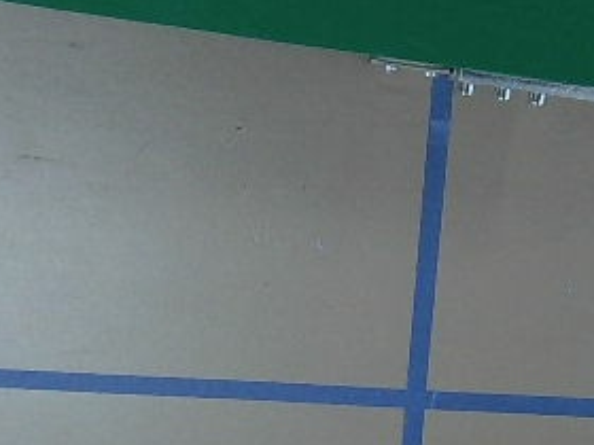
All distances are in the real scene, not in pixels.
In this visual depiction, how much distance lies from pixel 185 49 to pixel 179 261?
0.322 ft

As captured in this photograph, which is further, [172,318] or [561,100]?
[172,318]

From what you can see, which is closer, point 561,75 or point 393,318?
point 561,75

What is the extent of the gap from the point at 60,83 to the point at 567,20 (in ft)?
0.747

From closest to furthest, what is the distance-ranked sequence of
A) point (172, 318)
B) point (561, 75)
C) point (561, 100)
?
point (561, 75), point (561, 100), point (172, 318)

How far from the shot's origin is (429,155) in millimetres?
458

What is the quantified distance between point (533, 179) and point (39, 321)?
247 millimetres

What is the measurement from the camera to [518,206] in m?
0.460

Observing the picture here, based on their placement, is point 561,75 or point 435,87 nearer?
point 561,75

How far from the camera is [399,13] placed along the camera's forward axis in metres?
0.376

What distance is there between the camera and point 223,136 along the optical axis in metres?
0.462

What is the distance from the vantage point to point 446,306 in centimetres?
47.1

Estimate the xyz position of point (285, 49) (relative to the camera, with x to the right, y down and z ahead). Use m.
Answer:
(-0.005, -0.077, 0.453)

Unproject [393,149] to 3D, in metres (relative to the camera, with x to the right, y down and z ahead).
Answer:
(0.045, -0.034, 0.458)

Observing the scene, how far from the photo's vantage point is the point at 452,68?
0.381 meters

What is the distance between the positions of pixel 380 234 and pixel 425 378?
0.076 metres

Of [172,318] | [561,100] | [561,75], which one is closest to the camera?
[561,75]

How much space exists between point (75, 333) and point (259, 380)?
0.305 ft

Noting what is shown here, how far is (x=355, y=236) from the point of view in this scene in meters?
0.467

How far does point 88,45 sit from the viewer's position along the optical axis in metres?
0.458

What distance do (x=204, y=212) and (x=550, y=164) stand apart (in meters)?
0.163

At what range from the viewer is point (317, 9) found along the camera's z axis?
378 millimetres

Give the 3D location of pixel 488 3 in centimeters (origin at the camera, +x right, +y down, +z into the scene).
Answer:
(7.2, -8.2, 37.3)
